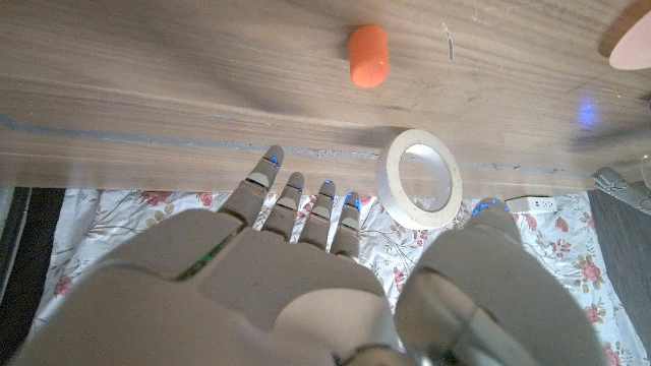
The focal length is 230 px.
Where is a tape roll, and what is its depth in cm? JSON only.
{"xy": [417, 142], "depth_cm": 27.1}
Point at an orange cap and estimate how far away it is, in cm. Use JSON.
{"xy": [367, 42], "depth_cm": 14.2}
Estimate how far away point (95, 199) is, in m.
0.46
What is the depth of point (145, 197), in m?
0.48
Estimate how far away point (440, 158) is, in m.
0.28
